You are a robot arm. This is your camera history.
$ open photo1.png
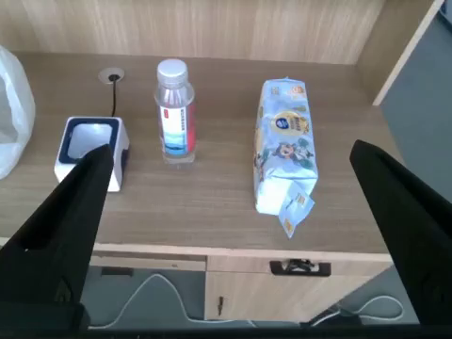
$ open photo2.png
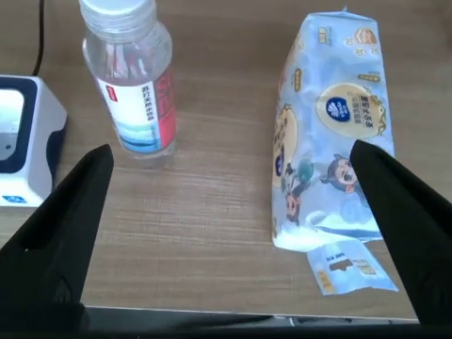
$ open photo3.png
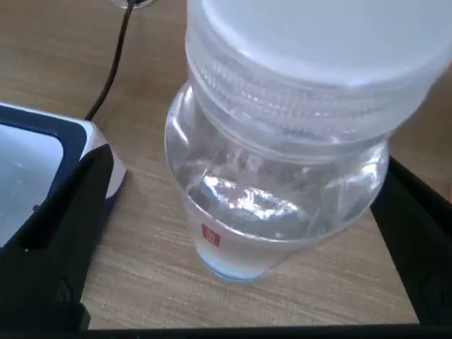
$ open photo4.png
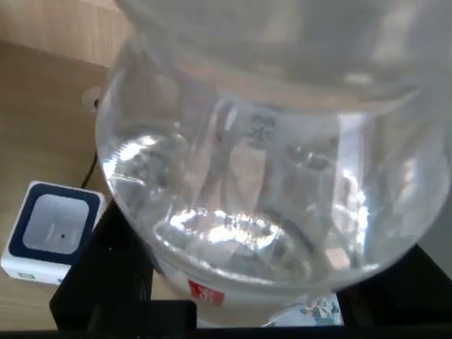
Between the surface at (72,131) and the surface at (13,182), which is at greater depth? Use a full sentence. Between the surface at (72,131) and the surface at (13,182), the more distant from the lens is the surface at (72,131).
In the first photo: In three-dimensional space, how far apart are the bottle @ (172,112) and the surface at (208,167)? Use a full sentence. A straight line from the bottle @ (172,112) to the surface at (208,167) would be 175 millimetres long.
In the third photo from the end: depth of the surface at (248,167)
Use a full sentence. In camera coordinates, the surface at (248,167) has a depth of 372 millimetres.
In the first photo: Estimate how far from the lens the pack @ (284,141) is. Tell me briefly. The camera is separated from the pack @ (284,141) by 489 millimetres.
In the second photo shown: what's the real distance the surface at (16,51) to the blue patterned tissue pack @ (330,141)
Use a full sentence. distance from the surface at (16,51) to the blue patterned tissue pack @ (330,141) is roughly 400 millimetres
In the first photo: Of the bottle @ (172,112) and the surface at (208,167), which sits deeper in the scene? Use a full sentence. Between the bottle @ (172,112) and the surface at (208,167), the object deeper in the scene is the surface at (208,167).
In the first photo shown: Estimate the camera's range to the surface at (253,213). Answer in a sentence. The camera's distance to the surface at (253,213) comes out to 533 millimetres.
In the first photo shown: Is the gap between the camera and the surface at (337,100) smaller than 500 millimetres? No
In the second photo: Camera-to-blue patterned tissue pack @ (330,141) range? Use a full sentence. The estimated depth of the blue patterned tissue pack @ (330,141) from the camera is 273 millimetres.
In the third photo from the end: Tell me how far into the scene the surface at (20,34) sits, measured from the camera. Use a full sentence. The z-distance from the camera to the surface at (20,34) is 391 millimetres.
